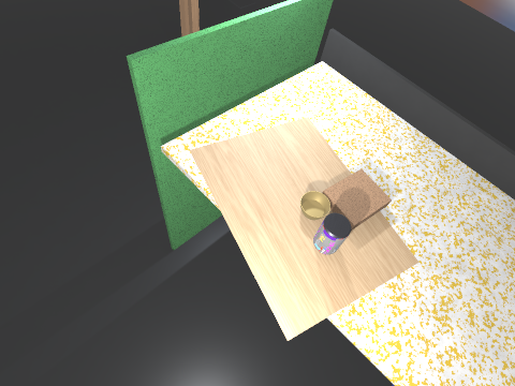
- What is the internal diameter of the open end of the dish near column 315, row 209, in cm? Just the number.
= 9
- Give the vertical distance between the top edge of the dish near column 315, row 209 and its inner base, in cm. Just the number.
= 3
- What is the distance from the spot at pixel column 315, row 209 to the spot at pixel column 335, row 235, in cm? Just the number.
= 17
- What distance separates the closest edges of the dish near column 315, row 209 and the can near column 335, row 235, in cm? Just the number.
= 3
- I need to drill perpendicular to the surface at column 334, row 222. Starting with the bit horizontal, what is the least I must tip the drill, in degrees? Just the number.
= 90
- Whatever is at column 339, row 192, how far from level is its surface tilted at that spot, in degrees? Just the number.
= 0
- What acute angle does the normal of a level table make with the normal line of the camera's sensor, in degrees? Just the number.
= 34
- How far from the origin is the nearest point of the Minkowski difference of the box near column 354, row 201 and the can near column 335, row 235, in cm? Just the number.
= 5
